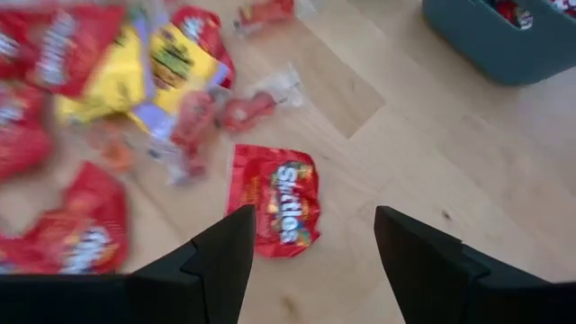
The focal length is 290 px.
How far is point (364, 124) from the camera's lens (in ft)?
0.759

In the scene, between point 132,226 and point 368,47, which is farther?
point 368,47

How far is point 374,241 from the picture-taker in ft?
0.681

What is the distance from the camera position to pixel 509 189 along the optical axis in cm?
21.8

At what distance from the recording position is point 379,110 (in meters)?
0.235

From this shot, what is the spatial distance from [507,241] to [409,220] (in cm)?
17.2

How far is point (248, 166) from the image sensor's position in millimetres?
216

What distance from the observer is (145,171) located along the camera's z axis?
218mm

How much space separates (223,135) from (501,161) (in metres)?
0.217

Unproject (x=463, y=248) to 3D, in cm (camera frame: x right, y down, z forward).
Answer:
(4.3, 2.1, 7.1)

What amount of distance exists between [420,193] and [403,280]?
14.9 centimetres

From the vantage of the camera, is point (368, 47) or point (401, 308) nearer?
point (401, 308)

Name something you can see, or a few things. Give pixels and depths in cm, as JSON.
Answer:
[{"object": "single red packet", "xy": [276, 211], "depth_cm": 20.0}]

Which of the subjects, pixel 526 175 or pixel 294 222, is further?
pixel 526 175

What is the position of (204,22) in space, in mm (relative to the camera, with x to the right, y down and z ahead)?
(-68, -115, 235)

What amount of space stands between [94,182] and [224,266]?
0.188 m

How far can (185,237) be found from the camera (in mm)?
207

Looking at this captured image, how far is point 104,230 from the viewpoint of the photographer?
0.197 m
